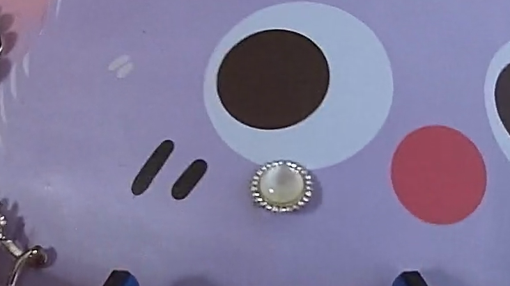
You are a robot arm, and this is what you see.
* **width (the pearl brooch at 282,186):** 0.02 metres
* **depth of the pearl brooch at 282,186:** 0.14 metres
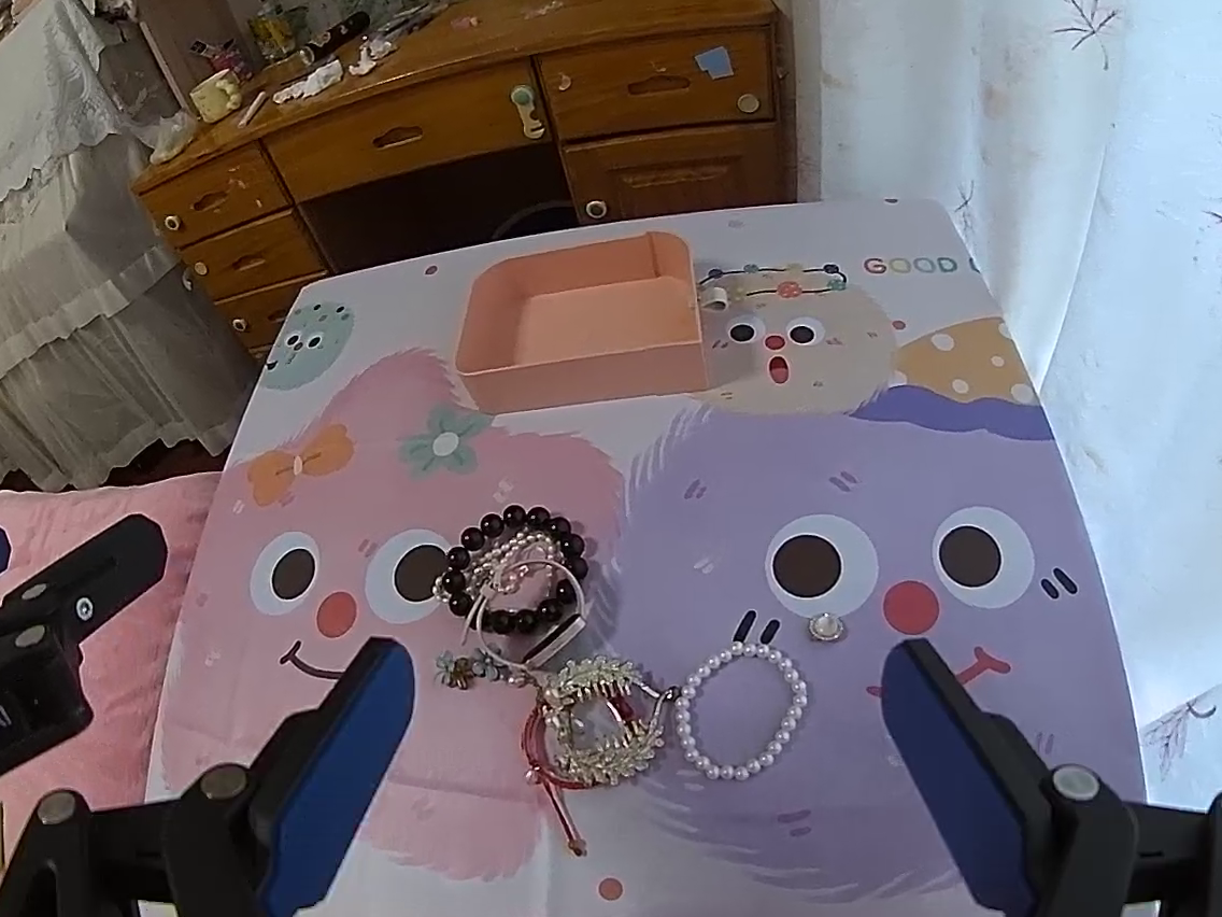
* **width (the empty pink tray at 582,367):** 0.19 metres
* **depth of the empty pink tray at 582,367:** 0.44 metres
